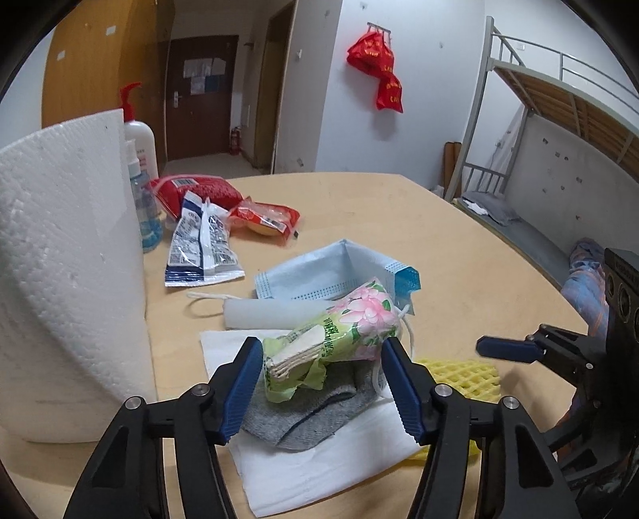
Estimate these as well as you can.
the camera and the point at (263, 134) more than 200 cm apart? Answer: Yes.
Next: depth of the point at (429, 94) minus depth of the point at (359, 311). Roughly is fine. Answer: 135 cm.
Distance of the point at (359, 311) relative to the point at (429, 94)? Roughly is fine. Answer: 222 cm.
How far into the scene is the point at (368, 142), counting from the camera? Roughly is fine. Answer: 159 cm.
